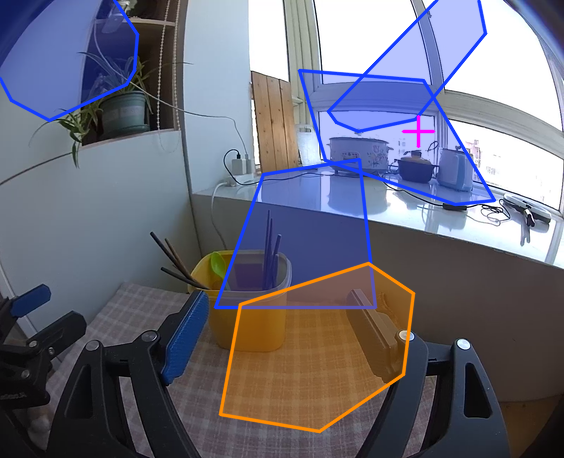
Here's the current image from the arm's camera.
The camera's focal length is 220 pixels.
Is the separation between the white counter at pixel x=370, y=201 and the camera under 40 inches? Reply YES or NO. YES
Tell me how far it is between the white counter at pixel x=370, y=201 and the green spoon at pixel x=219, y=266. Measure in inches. 13.1 inches
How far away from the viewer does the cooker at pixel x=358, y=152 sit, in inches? 28.2 inches
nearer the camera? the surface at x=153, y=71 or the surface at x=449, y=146 The surface at x=153, y=71
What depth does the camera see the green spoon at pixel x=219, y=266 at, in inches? 13.6 inches
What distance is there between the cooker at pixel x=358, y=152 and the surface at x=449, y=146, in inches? 21.2 inches
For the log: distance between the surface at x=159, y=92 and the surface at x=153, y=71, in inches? 3.1 inches
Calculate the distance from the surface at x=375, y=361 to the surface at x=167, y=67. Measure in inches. 27.9 inches
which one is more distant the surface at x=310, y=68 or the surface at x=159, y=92 The surface at x=310, y=68
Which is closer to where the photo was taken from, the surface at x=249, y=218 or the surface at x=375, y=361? The surface at x=375, y=361
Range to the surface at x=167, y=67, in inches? 16.2 inches
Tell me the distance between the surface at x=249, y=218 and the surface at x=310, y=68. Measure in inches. 38.7 inches
